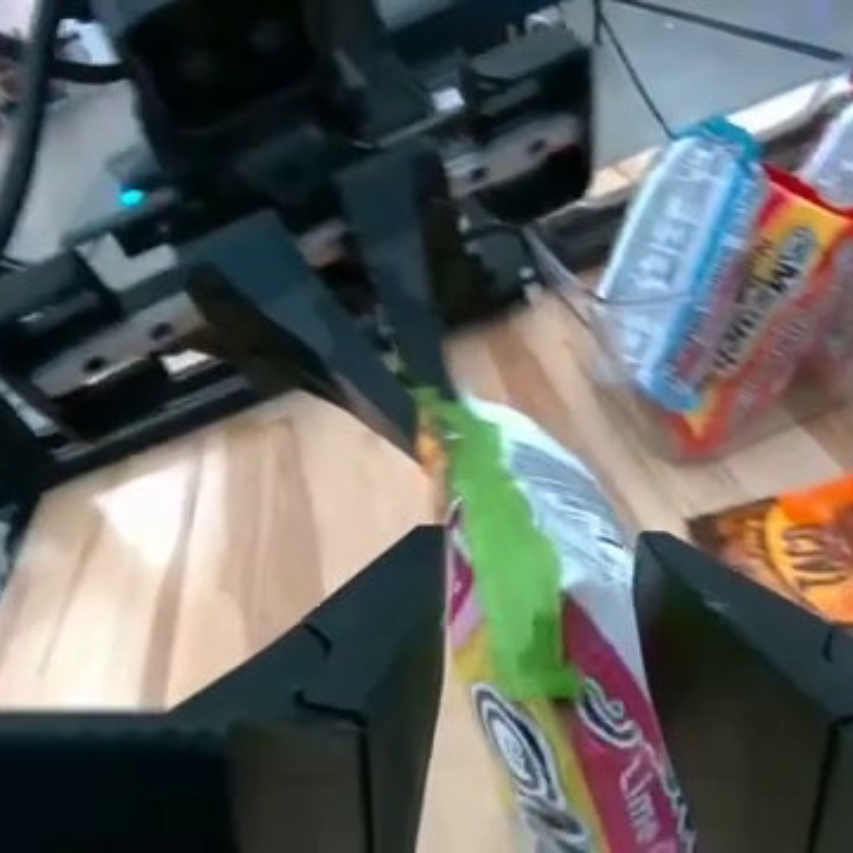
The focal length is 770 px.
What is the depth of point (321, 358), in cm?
18.7
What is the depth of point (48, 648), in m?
0.457
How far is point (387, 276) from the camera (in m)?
0.195
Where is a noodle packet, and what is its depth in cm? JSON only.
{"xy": [669, 283], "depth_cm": 35.7}
